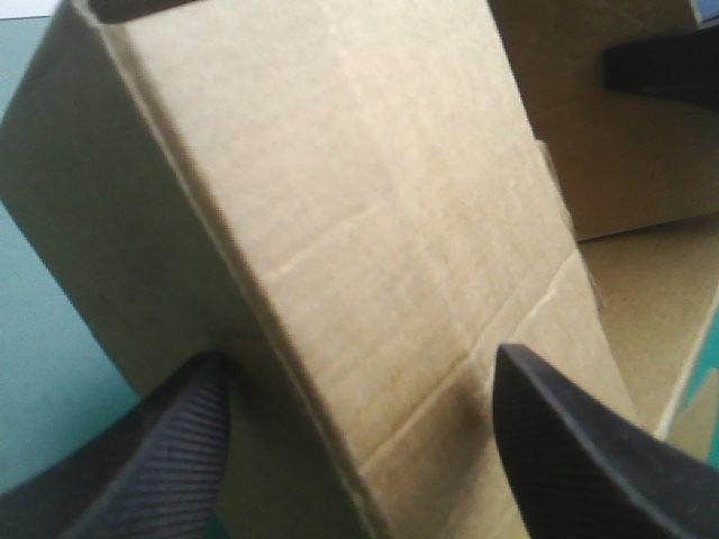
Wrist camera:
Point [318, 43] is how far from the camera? 11.8cm
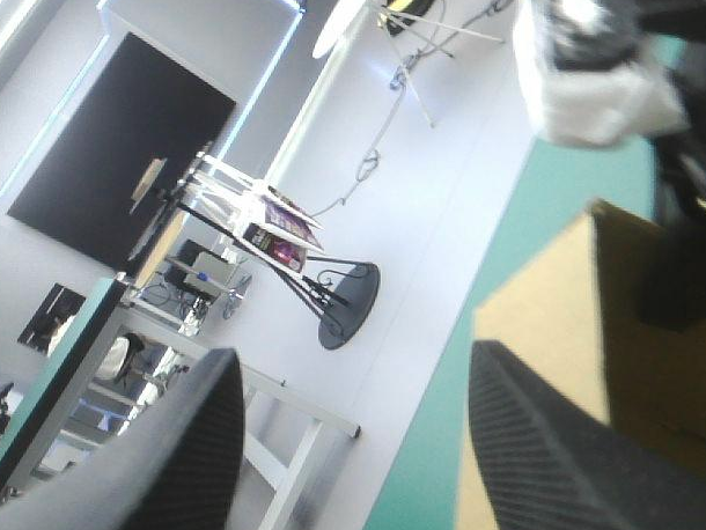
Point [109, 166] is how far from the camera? 327.8cm
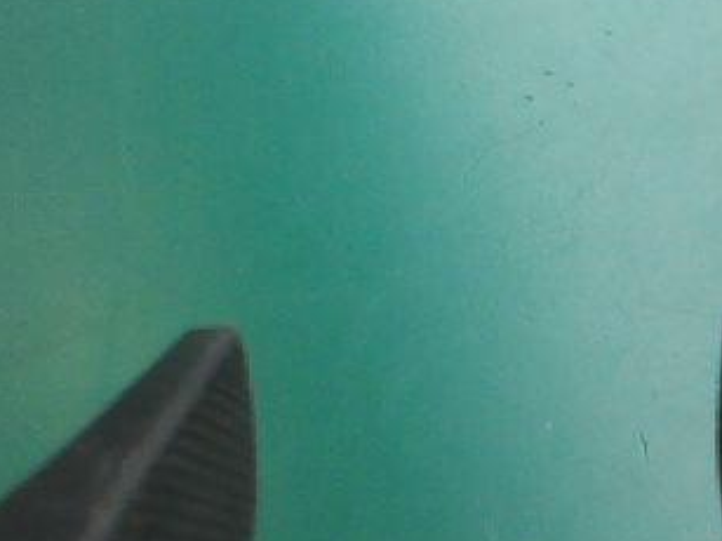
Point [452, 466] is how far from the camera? 38.1cm
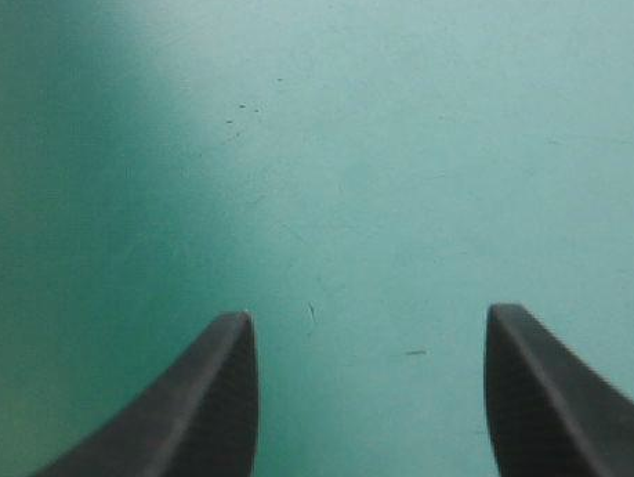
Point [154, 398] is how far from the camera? 9.2cm
